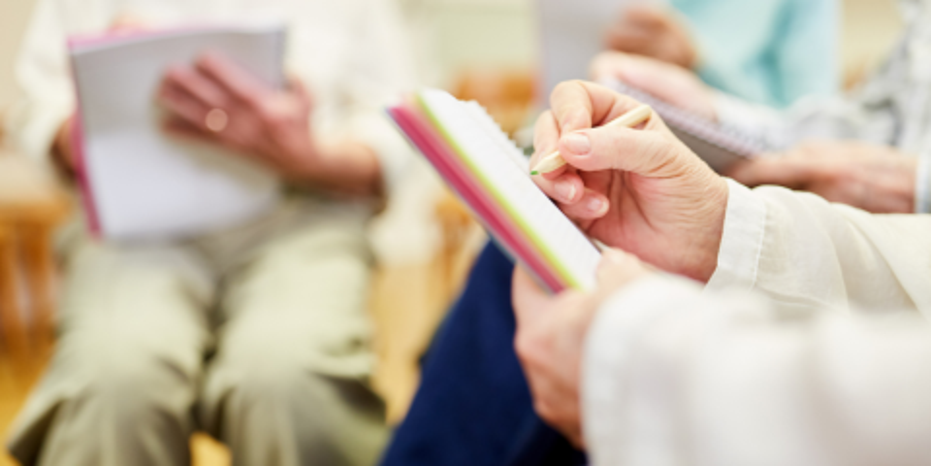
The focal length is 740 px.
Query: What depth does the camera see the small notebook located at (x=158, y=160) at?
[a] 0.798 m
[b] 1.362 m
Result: [a]
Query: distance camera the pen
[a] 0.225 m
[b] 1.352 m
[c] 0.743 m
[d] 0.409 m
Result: [d]
